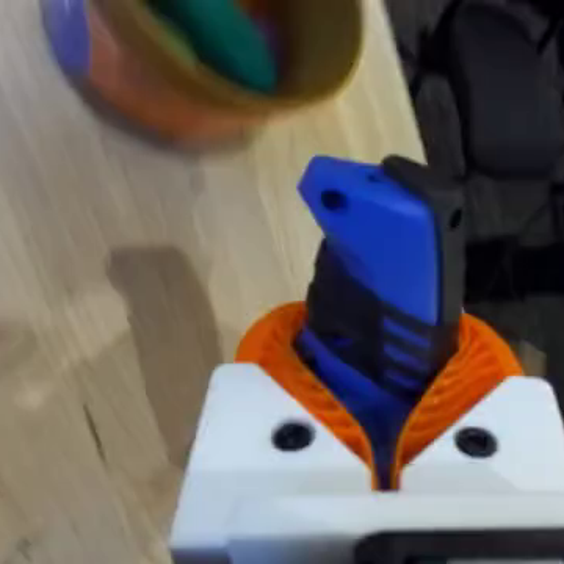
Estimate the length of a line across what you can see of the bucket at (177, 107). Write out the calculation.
Actual size ≈ 14.2 cm
Edges: (69, 75), (350, 75)
Apparent size = 350 - 69 = 281 px
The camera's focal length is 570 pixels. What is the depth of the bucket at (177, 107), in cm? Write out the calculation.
Distance = focal length × actual size / apparent size = 570 × 14.2 / 281 = 28.8 cm
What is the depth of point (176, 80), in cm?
24.6
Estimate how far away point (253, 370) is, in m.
0.165
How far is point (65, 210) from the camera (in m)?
0.279
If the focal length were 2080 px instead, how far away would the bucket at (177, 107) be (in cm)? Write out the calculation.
Distance = focal length × actual size / apparent size = 2080 × 14.2 / 281 = 105.1 cm
